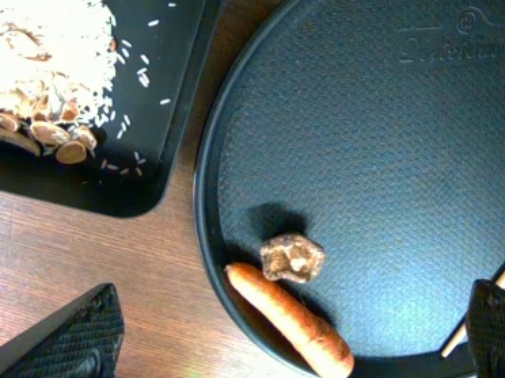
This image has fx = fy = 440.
Toward the carrot at 311,333: must the round tray at 440,76 shift left or right in the frame?
A) right B) left
=> B)
If the robot picked up the carrot at 311,333, which way would it have to carry it in the image to reach the round tray at 440,76, down or up?
A) down B) up
=> B)
